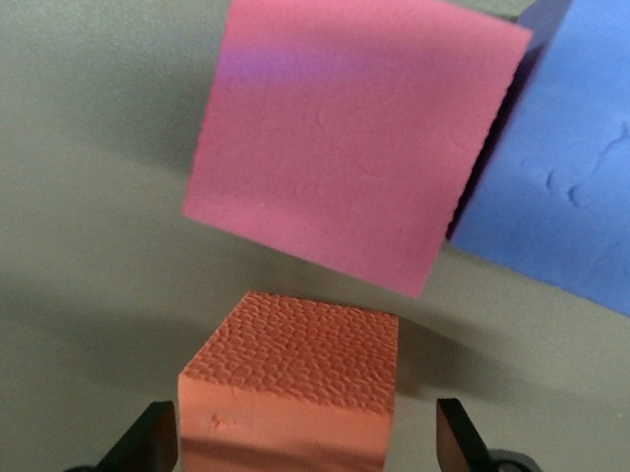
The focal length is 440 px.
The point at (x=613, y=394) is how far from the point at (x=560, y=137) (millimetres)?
124 mm
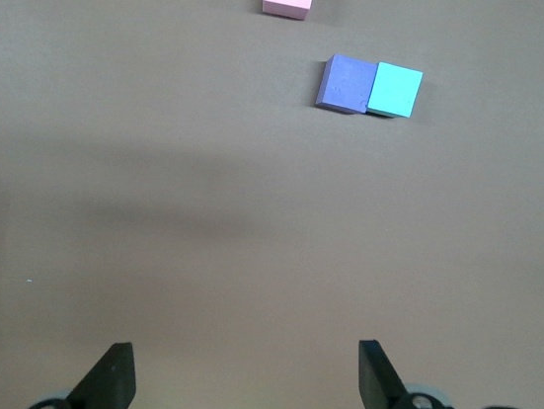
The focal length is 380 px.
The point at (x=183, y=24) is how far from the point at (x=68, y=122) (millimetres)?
218 mm
